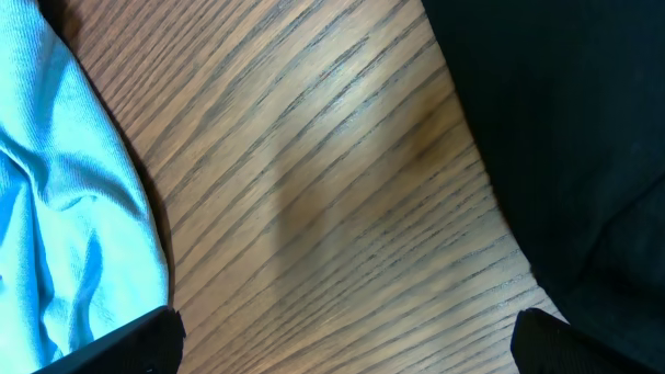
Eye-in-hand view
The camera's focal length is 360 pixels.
To touch the black fabric at [575, 70], the robot must shift its gripper 82mm right, 59mm up and 64mm forward.
By my estimate, the pale blue cloth at [83, 281] is 185mm from the camera.
Aligning the TCP with the pale blue cloth at [83, 281] requires a shift to the left.
